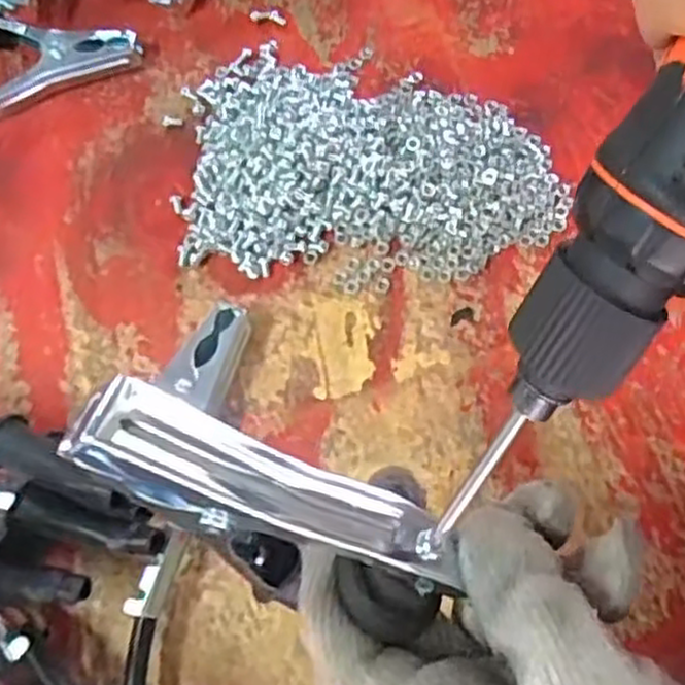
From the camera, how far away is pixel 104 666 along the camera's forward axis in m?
0.391

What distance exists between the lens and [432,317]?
40.1 centimetres

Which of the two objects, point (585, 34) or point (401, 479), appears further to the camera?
point (585, 34)

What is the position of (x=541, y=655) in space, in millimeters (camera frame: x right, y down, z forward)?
(54, 80, 209)

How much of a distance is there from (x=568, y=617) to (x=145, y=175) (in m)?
0.347

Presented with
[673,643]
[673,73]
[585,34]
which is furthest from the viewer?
[585,34]

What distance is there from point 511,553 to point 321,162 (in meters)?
0.254

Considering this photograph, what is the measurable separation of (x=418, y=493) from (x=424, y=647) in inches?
1.69

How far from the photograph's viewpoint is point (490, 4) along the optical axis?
452mm

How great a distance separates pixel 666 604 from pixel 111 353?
11.79 inches

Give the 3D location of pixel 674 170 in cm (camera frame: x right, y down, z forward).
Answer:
(6.8, -3.5, 14.2)

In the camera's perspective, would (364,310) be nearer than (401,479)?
No

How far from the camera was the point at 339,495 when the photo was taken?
22.3 cm

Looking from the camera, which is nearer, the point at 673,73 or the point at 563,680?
the point at 673,73

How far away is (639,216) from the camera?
148 millimetres

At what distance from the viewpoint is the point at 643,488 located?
0.361 m

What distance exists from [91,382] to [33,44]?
23.0 cm

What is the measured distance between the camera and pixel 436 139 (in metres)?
0.417

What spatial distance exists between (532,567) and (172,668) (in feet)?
0.701

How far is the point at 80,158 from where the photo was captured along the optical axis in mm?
468

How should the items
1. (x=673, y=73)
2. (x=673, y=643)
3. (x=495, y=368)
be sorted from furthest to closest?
1. (x=495, y=368)
2. (x=673, y=643)
3. (x=673, y=73)

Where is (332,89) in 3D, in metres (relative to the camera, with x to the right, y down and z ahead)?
(-0.006, -0.154, 0.444)

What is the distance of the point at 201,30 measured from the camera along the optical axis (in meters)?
0.484
